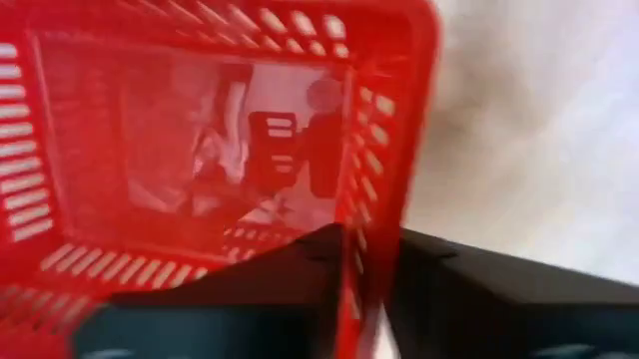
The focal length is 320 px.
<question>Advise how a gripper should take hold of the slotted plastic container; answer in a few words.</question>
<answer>Pinch it by the rim</answer>
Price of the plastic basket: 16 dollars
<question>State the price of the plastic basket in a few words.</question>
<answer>16 dollars</answer>
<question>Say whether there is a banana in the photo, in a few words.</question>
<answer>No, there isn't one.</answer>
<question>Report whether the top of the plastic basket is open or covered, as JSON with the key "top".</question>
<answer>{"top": "open"}</answer>
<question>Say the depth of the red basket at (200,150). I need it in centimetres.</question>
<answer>Approximately 15.4 centimeters.</answer>
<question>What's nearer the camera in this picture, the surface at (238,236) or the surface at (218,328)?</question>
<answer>The surface at (218,328).</answer>
